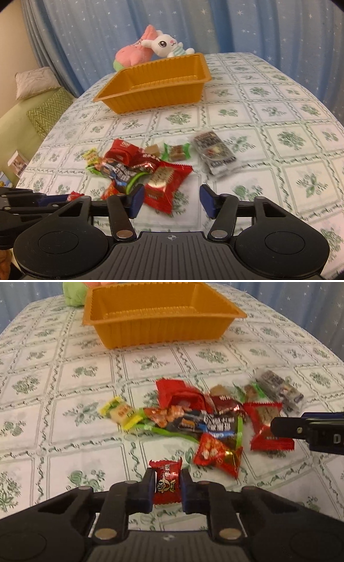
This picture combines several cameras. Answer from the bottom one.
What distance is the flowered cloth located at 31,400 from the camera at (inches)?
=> 9.8 in.
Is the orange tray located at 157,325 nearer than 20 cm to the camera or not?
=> No.
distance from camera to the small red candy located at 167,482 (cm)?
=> 13.8 cm or so.
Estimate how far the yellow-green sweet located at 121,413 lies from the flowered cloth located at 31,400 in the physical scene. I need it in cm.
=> They're about 14.2 cm apart.
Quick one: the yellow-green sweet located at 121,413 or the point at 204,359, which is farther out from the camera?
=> The point at 204,359 is farther.
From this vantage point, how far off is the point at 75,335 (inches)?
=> Estimated at 14.4 in.
